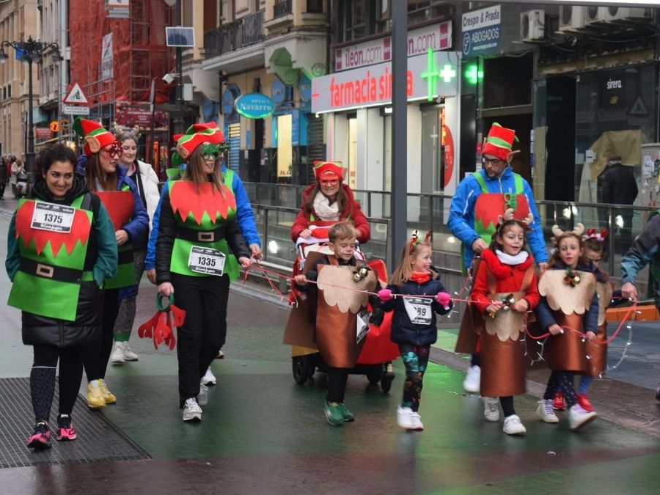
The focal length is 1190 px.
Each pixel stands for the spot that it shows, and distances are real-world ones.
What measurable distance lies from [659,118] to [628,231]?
6.25 m

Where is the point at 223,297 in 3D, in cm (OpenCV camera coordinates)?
(-71, 33, 795)

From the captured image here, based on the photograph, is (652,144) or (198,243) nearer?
(198,243)

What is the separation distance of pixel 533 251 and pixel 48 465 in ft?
13.3

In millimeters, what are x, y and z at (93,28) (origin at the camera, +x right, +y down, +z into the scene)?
(-11598, -10724, 59034)

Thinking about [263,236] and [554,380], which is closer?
[554,380]

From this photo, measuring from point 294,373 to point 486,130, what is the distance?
679 inches

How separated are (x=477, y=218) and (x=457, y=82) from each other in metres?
18.1

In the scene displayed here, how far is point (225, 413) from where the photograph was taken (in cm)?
809

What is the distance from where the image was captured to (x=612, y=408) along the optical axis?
8.19m

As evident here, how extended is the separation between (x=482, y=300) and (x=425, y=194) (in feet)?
27.3

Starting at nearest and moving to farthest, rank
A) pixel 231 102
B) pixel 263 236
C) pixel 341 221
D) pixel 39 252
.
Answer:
pixel 39 252
pixel 341 221
pixel 263 236
pixel 231 102

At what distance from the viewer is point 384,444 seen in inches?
283

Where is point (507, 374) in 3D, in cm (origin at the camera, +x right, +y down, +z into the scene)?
(111, 79, 741)

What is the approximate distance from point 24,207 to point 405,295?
235cm

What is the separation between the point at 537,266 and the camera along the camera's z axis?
9.02 meters

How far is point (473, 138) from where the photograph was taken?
86.0 feet

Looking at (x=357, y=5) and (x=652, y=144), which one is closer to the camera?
(x=652, y=144)

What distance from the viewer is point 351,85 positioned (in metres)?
31.6

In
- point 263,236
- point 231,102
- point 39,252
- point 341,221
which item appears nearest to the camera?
point 39,252

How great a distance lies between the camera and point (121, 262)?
850 cm

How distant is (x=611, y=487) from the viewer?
20.4ft

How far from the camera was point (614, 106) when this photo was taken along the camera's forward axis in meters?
21.2
